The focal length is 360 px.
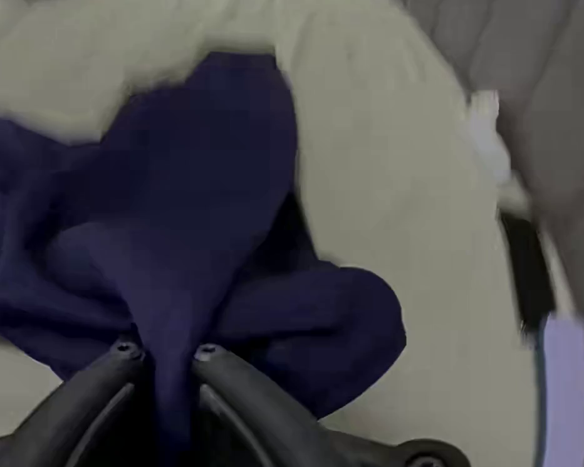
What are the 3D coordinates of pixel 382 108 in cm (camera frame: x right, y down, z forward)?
(11.8, -14.6, 42.3)

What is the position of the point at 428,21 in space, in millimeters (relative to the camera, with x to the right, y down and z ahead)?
(302, -390, 611)

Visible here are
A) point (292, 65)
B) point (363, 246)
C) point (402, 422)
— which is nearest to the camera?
point (402, 422)

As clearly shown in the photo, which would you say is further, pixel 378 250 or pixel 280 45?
pixel 280 45

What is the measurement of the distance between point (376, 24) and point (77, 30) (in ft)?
1.792

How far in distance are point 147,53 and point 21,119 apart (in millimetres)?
195

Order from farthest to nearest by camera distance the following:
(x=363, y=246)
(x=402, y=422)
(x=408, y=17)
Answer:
(x=408, y=17) > (x=363, y=246) > (x=402, y=422)

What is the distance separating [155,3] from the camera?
51.8 centimetres

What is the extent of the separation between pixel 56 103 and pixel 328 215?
314 mm

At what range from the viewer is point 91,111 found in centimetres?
31.6

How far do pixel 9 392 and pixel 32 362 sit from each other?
27 millimetres

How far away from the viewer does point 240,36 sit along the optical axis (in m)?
0.471

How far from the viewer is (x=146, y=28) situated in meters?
0.447

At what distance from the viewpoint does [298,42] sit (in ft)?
1.607

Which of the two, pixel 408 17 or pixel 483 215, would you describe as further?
pixel 408 17

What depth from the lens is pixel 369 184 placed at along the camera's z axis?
1.108ft

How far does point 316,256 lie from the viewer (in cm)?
27.6

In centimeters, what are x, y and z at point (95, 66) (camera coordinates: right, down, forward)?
(-24.1, -21.2, 36.6)

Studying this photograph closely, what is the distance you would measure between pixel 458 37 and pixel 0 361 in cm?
72.1

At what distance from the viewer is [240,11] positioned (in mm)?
533

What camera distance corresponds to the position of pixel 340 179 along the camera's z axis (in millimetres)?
333
